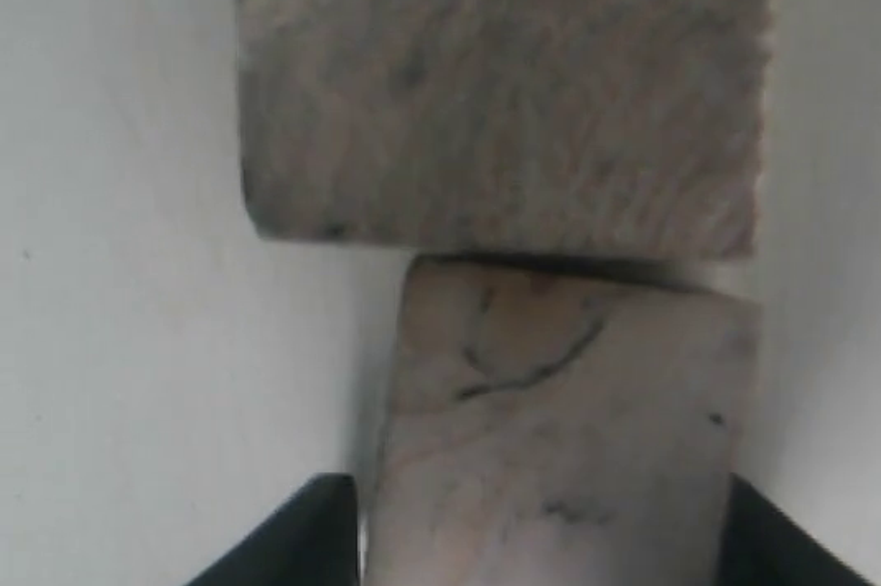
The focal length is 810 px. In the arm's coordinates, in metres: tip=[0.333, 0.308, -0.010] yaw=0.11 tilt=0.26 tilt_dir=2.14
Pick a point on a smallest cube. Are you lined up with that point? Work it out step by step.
Smallest cube: pixel (560, 438)
Going straight down, the gripper lands at: (520, 523)
Offset right in the image: about 0.007 m
Offset up in the image: about 0.022 m
Image right, in the arm's axes = (cos(yaw), sin(yaw)) = (cos(0.11), sin(0.11)) = (0.994, 0.110)
Image up, in the arm's axes = (-sin(yaw), cos(yaw)) = (-0.110, 0.994)
Move = offset right * image right + offset up * image up = 0.007 * (0.994, 0.110) + 0.022 * (-0.110, 0.994) = (0.005, 0.023) m
Target = tip + move = (0.333, 0.308) + (0.005, 0.023) = (0.338, 0.331) m
Distance to move = sqrt(0.005^2 + 0.023^2) = 0.024 m
Lined up (within 0.02 m)? 0.024 >= 0.02, so no
